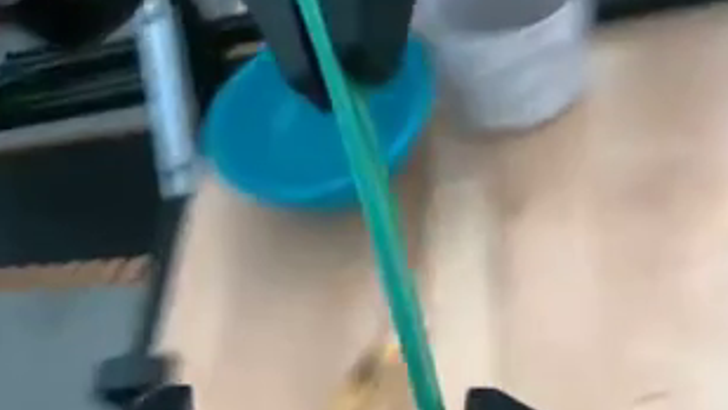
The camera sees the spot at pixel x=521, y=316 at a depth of 18 inches.
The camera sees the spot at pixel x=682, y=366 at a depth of 16 inches.
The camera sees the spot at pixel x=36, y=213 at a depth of 78 inches.
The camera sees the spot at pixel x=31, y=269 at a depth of 73 inches.
